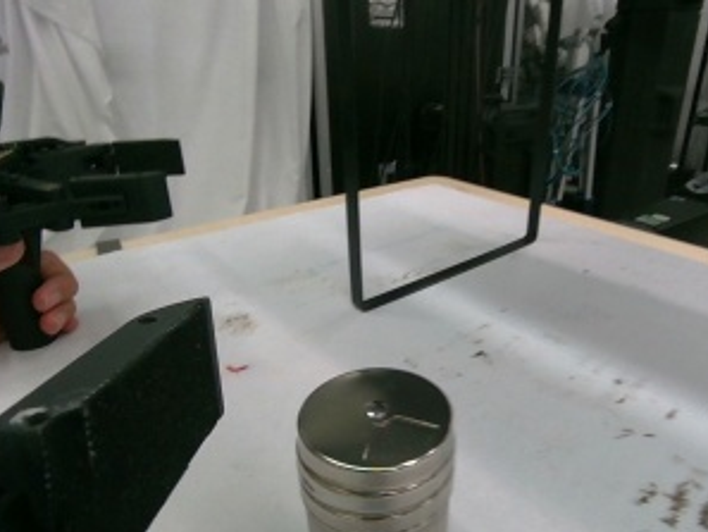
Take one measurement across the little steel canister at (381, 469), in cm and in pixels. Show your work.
Physical span ≈ 3.7 cm
Opposite edges: (299, 469), (451, 469)
Span in the image = 451 - 299 = 152 px
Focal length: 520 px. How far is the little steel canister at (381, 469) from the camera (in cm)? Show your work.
Distance = focal length × physical span / span in the image = 520 × 3.7 / 152 = 12.7 cm
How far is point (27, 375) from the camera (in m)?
0.278
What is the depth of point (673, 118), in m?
2.303
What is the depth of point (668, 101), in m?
2.248
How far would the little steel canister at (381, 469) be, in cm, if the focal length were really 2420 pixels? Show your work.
Distance = focal length × physical span / span in the image = 2420 × 3.7 / 152 = 58.9 cm
